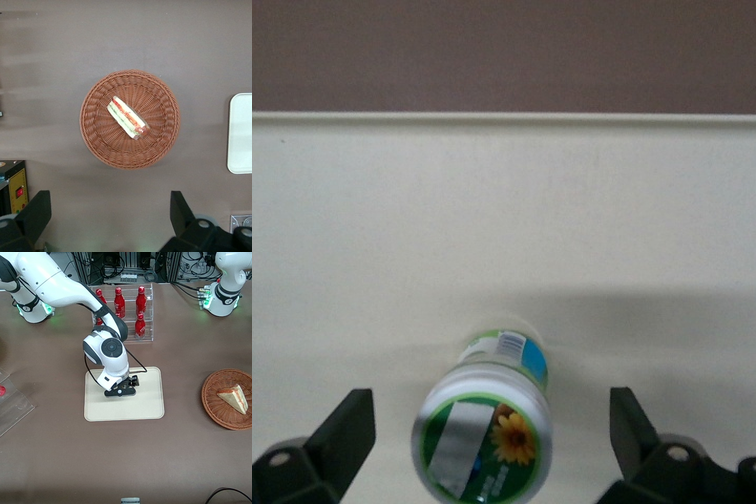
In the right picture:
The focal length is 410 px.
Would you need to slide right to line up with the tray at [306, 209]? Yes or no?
No

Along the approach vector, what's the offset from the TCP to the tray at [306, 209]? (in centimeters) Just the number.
9.3

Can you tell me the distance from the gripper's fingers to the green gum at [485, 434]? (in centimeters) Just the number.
1.7

